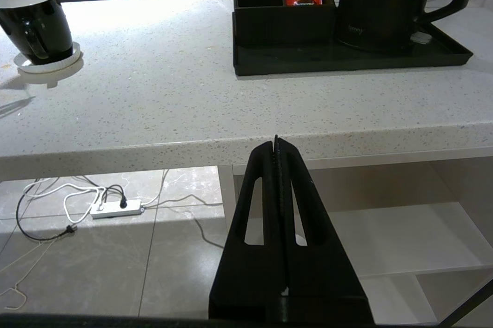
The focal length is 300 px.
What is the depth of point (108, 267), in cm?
111.4
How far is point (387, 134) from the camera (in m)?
0.331
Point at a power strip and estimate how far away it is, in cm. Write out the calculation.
Pixel: (106, 211)
Edges: (89, 211), (141, 206)
Size in the image = sqrt((141 - 89)^2 + (211 - 206)^2) = 52 px
Physical size: about 22.2 cm
Depth = focal length * physical size / size in the image = 300 * 22.2 / 52 = 128.1 cm
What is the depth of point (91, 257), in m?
1.147
